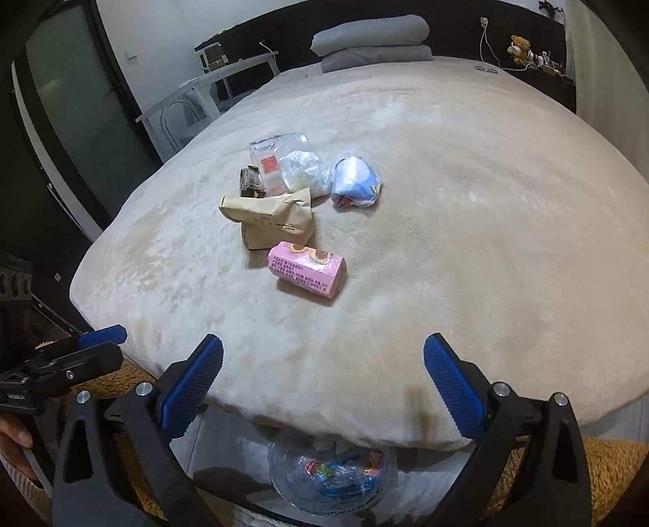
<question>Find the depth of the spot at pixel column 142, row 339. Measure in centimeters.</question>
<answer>Roughly 24.5 cm.</answer>
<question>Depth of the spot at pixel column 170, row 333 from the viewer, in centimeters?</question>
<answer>Roughly 23.9 cm.</answer>
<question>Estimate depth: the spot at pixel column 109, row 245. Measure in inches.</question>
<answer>Roughly 16.0 in.</answer>
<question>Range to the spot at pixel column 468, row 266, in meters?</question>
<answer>Roughly 0.192 m.</answer>
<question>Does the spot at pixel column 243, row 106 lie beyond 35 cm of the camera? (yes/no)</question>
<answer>Yes.</answer>
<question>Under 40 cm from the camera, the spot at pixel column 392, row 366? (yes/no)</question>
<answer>Yes.</answer>
